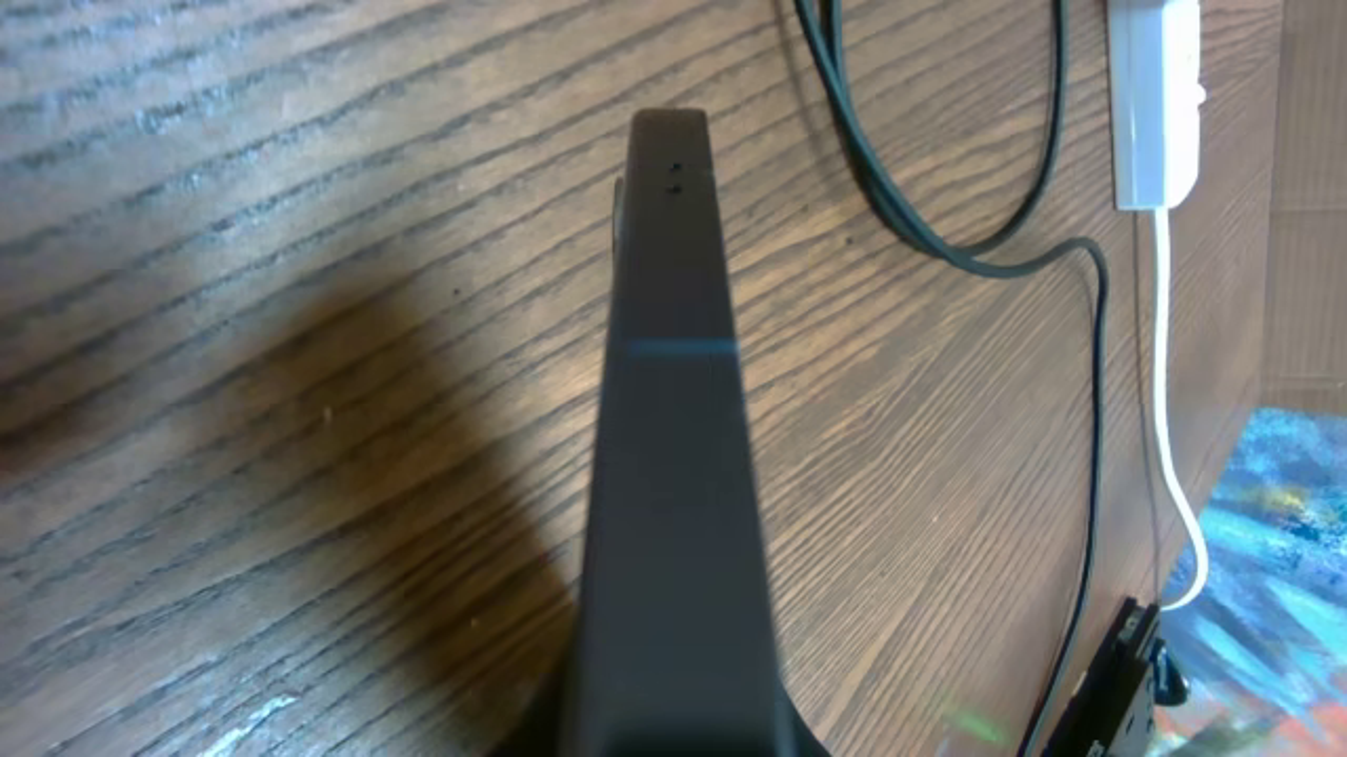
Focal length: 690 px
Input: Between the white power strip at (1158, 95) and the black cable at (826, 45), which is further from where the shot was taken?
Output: The white power strip is further.
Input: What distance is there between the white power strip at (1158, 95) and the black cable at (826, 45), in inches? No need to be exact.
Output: Roughly 9 inches in a straight line.
